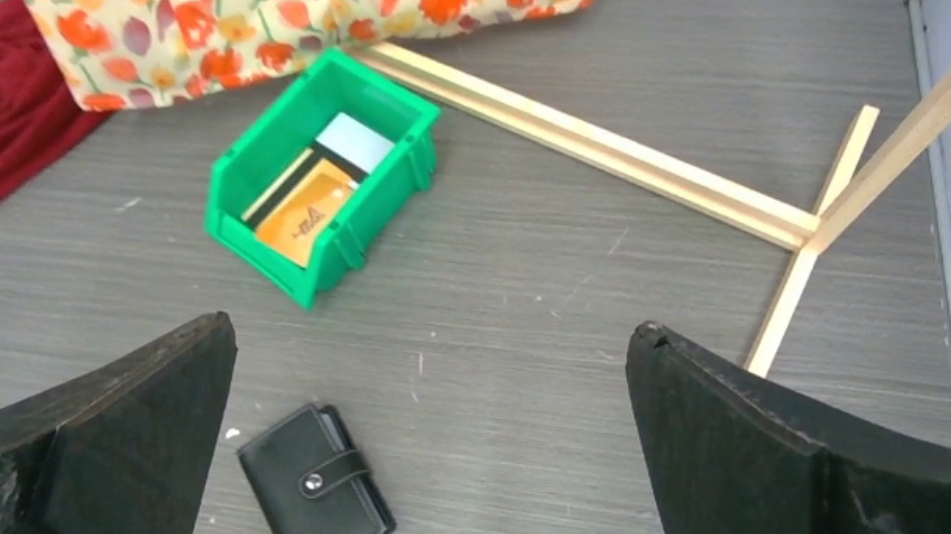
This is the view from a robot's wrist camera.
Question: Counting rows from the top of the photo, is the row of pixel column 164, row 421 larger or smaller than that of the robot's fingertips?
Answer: larger

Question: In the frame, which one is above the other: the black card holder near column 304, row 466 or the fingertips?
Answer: the fingertips

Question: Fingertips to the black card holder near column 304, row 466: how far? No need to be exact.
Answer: 0.36 m

